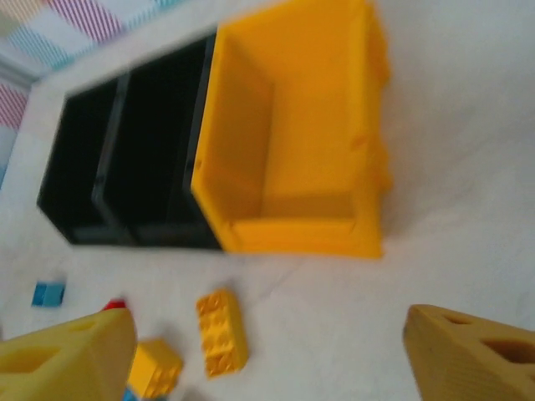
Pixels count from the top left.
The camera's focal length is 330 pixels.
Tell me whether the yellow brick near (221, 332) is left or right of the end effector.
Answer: left
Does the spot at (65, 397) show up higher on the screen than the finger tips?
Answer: no
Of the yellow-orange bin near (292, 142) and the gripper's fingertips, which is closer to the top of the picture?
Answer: the yellow-orange bin near (292, 142)
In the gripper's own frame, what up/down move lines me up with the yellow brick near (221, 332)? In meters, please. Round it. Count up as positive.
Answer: -0.13
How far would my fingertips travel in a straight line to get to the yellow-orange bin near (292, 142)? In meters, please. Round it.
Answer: 0.22
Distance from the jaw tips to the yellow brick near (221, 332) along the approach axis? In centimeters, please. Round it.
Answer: 12
